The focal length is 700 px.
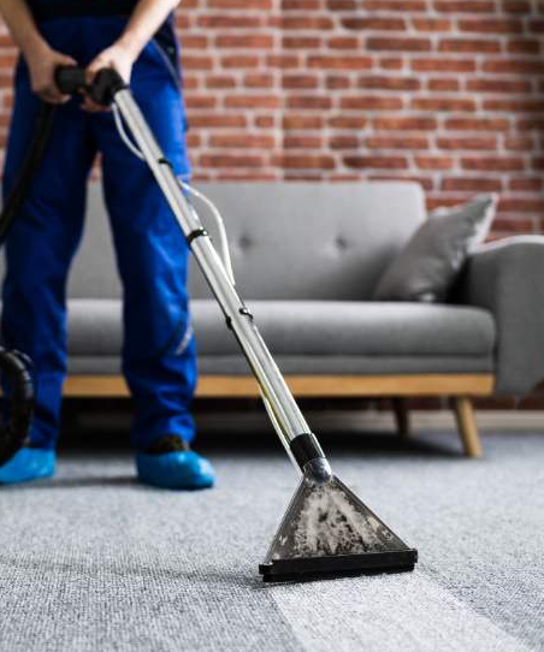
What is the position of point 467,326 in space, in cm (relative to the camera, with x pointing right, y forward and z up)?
(50, 178, 0)

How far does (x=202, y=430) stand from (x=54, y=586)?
1.76m

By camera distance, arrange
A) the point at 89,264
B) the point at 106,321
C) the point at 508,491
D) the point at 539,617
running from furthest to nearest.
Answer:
the point at 89,264
the point at 106,321
the point at 508,491
the point at 539,617

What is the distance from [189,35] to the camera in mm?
2666

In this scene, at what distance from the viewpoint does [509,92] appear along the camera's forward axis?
8.90 ft

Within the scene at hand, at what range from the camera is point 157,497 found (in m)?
1.22

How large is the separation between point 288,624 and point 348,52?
2.50 metres

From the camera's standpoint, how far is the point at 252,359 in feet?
2.82

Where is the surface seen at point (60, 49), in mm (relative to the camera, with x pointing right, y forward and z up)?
(-421, 1399, 551)

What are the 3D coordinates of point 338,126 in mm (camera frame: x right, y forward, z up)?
(257, 2695, 767)

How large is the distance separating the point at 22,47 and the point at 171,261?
0.50m

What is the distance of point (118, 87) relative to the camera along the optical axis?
1.17 m

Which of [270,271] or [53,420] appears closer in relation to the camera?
[53,420]

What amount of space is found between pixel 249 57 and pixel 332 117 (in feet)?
1.28

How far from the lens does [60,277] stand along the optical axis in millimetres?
1458

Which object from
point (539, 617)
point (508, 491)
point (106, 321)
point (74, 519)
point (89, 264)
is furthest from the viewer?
point (89, 264)

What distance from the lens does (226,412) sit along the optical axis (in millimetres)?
2579

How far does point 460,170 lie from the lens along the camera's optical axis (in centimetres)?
269

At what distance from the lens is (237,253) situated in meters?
2.38

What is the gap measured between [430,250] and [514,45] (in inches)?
48.7

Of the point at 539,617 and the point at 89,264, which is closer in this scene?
the point at 539,617

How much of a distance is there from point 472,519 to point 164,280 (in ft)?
2.36

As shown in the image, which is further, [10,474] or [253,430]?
[253,430]
